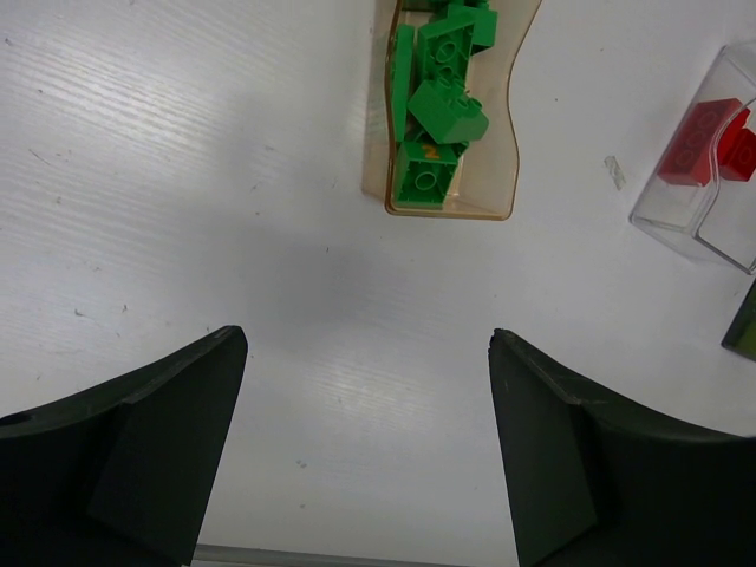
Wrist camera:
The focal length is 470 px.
Question: Tell me the sideways offset of the green brick located at (453, 117) relative to the end effector. In inches, please. Spell it out.
Answer: Right by two inches.

Question: Forward distance along the gripper's pointing direction, fingertips to the green brick located at (453, 117) (inches)? Spell it out.
Answer: Six inches.

